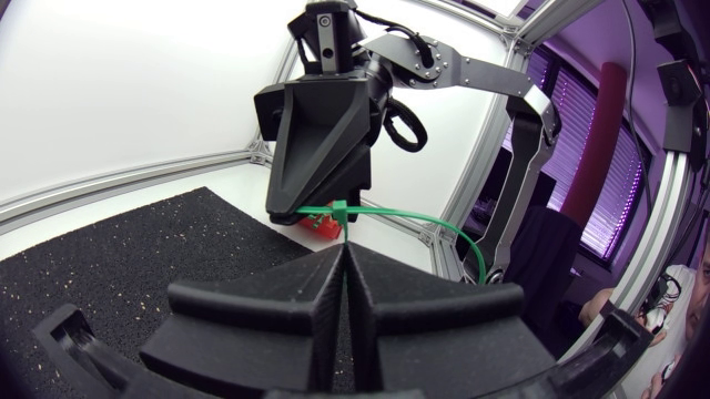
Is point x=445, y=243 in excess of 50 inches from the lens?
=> nope
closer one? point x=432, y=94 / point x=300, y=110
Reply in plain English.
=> Between point x=432, y=94 and point x=300, y=110, the lens is nearest to point x=300, y=110.
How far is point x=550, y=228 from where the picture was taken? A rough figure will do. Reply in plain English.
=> The photo places point x=550, y=228 at a depth of 30 inches.
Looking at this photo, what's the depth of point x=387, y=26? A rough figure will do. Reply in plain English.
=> Relative to the camera, point x=387, y=26 sits at a depth of 8 inches.
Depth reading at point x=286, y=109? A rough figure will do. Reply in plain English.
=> Point x=286, y=109 has a depth from the camera of 5 inches.
